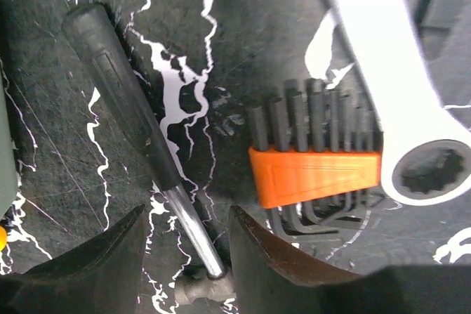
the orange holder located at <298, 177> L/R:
right
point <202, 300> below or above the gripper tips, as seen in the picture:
below
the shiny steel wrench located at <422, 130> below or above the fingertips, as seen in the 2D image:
above
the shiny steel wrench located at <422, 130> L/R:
right
